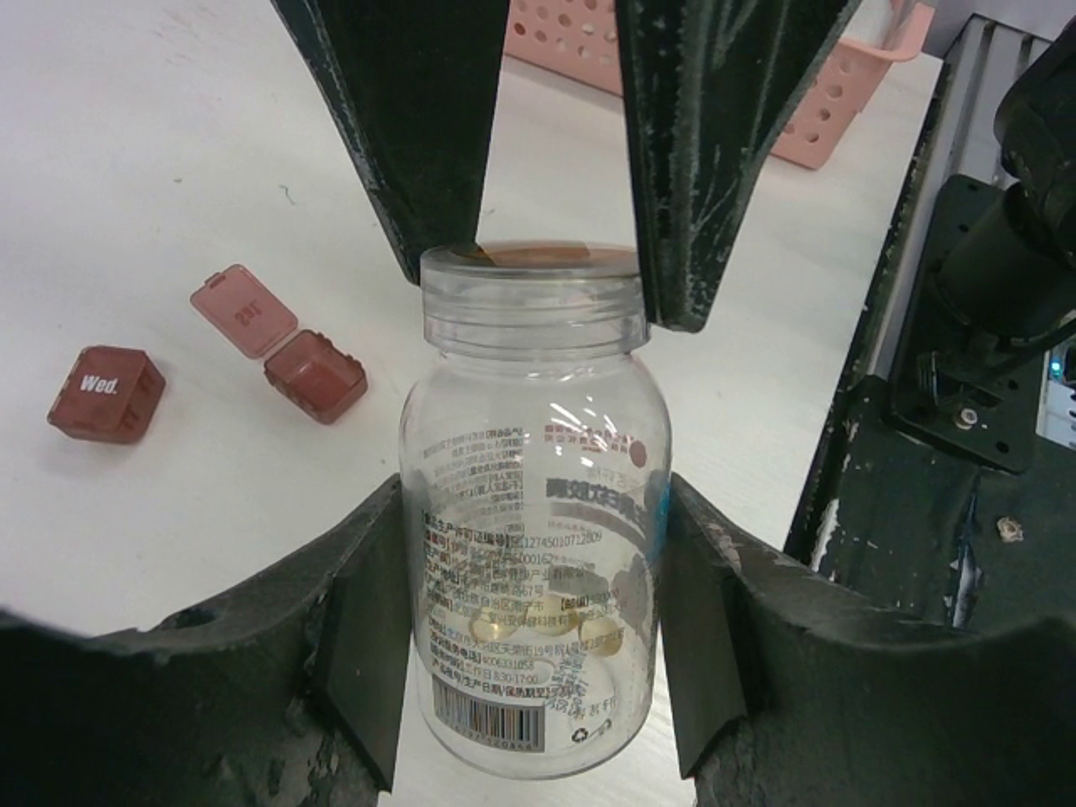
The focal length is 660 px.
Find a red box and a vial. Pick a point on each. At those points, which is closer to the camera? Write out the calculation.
Red box: at (113, 387), depth ≈ 26.7 cm
Vial: at (535, 427), depth ≈ 10.0 cm
Comparison: 10.0 < 26.7
Closer to the camera: vial
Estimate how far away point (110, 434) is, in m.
0.263
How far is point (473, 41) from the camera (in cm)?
11.5
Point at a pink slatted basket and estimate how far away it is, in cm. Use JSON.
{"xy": [565, 37], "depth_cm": 40.5}
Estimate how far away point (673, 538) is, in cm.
12.1
